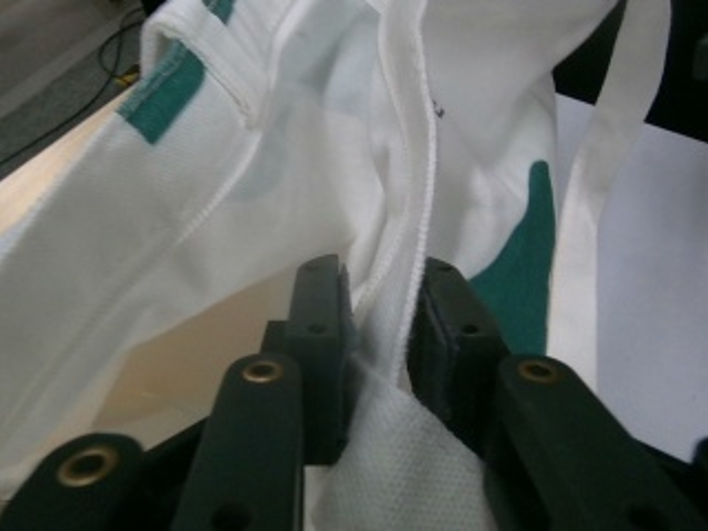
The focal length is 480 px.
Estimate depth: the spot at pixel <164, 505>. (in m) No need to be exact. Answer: 0.06 m
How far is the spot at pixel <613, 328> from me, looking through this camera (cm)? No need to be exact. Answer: 33 cm
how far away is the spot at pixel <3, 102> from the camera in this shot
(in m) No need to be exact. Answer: 1.37 m
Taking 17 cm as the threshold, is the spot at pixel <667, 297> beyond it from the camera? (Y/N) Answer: Y
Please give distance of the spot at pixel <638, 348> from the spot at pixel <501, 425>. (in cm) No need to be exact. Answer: 30 cm
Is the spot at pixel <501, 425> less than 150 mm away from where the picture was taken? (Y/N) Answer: Y
